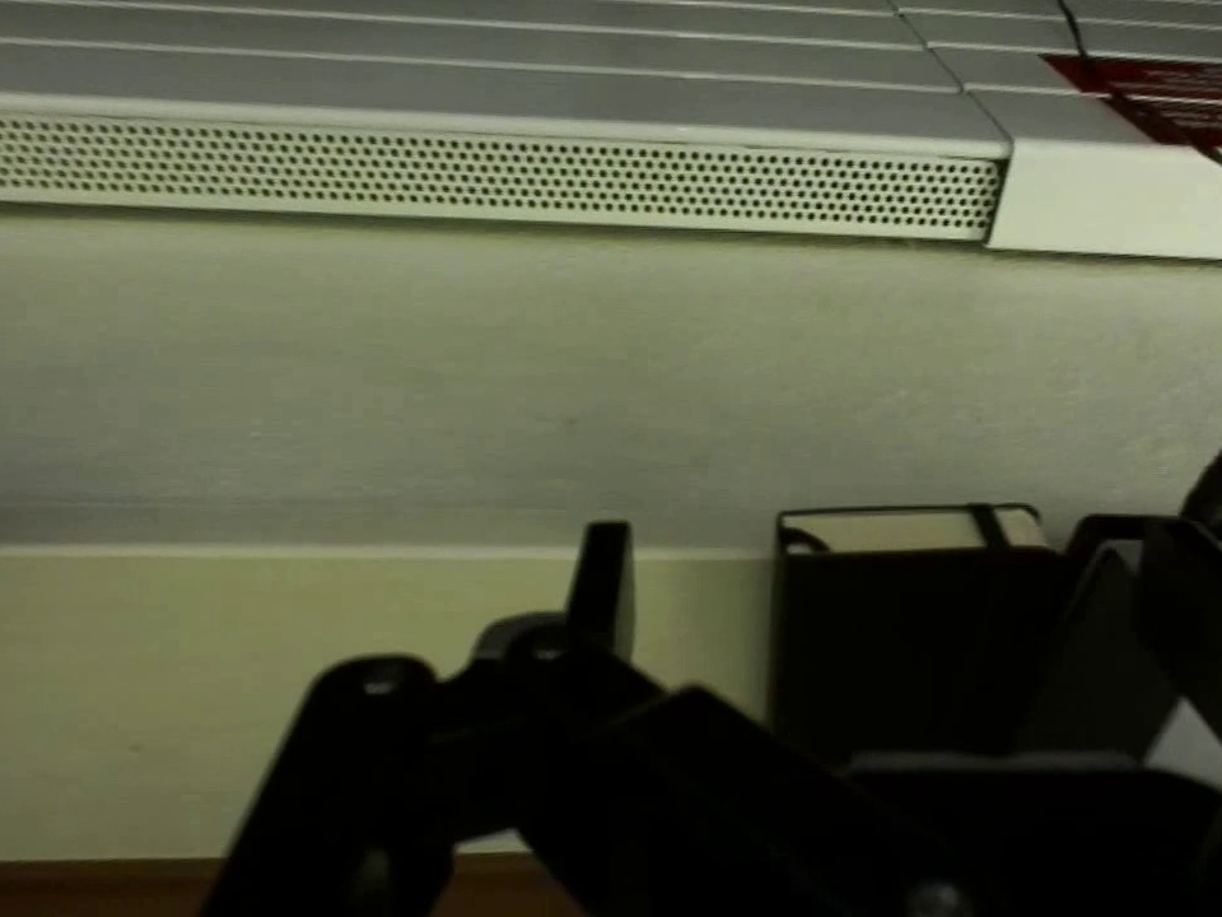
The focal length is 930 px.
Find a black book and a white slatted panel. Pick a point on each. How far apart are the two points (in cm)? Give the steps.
Black book: pixel (905, 638), depth ~ 24.8 cm
White slatted panel: pixel (402, 77), depth ~ 38.1 cm
Offset across the image ~ 27.1 cm
Depth offset = 38.1 - 24.8 = 13.3 cm
Total distance = sqrt(offset across the image**2 + depth offset**2) = sqrt(27.1**2 + 13.3**2) = 30.2 cm
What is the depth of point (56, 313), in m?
0.312
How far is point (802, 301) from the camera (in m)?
0.355
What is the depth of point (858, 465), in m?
0.275
